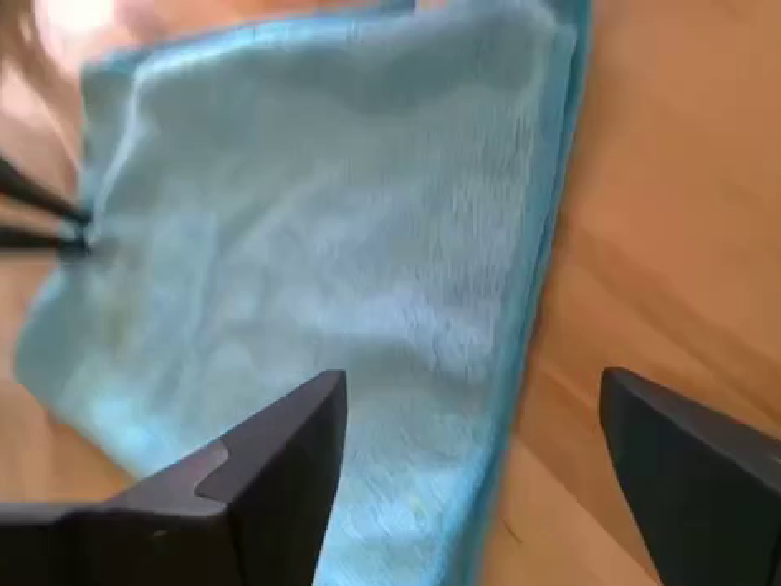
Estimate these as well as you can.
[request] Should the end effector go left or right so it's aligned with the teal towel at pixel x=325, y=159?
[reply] Left, that's it.
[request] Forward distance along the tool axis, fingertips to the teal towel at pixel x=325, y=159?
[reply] 4.1 inches ahead.
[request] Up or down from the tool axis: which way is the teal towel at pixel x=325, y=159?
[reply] It's up in the gripper's frame.
